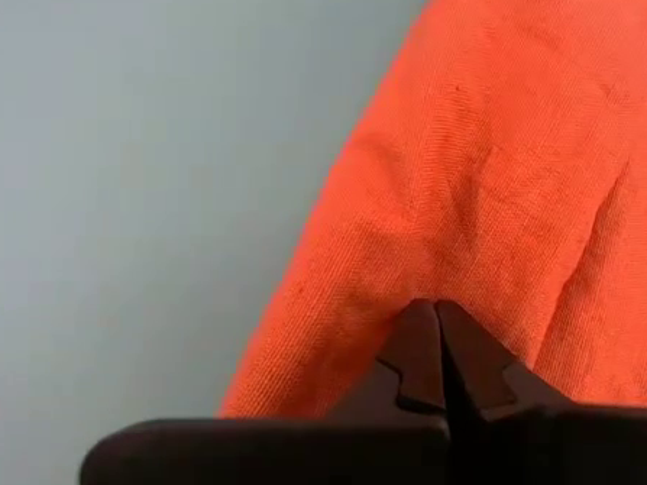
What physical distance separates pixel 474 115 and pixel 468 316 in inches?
2.00

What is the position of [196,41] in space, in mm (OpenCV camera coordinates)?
(-33, -53, 128)

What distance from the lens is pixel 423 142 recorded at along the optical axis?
0.357 feet

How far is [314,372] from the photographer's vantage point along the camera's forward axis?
0.332 feet

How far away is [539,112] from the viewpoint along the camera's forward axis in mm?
113

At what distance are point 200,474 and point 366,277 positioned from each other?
6.9cm

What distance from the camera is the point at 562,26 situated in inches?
4.53

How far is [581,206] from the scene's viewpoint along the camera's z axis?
0.361ft

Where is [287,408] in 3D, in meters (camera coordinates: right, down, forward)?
(-0.007, 0.034, 0.099)

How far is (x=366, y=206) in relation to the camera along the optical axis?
0.344 feet

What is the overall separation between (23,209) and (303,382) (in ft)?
0.276

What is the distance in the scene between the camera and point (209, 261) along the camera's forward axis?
11.8cm

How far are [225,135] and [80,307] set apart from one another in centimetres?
5.4

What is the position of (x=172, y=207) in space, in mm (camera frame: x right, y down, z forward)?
(-37, -9, 122)

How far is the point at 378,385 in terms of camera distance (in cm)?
6.6

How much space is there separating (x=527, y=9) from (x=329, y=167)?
65 millimetres

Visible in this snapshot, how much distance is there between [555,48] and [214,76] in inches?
3.47

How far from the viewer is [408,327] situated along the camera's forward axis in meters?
0.087
